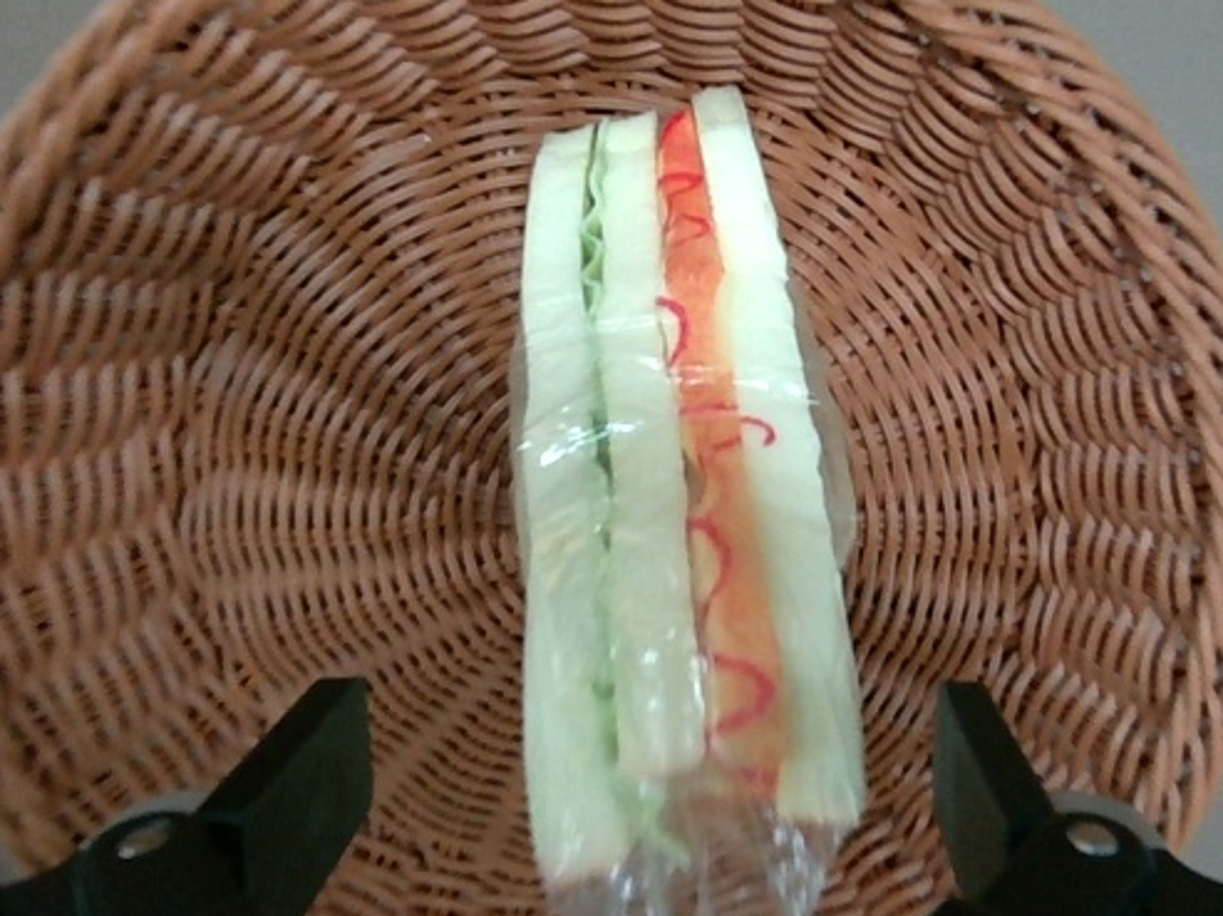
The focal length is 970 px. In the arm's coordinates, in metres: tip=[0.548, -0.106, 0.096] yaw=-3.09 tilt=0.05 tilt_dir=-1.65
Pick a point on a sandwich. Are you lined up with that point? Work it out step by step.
Sandwich: at (678, 525)
Where the gripper would land: (659, 696)
Gap right in the picture ≈ 0.005 m
Gap up in the picture ≈ 0.035 m
Picture right, in the arm's axes = (cos(yaw), sin(yaw)) = (cos(-3.09), sin(-3.09)) = (-0.999, -0.052)
Picture up, in the arm's axes = (-sin(yaw), cos(yaw)) = (0.052, -0.999)
Move = gap right × picture right + gap up × picture up = 0.005 × (-0.999, -0.052) + 0.035 × (0.052, -0.999) = (-0.003, -0.035) m
Target = tip + move = (0.548, -0.106) + (-0.003, -0.035) = (0.545, -0.141) m
Distance to move = √((-0.003)² + (-0.035)²) = 0.035 m
Lined up (within 0.02 m)? 0.035 ≥ 0.02, so no
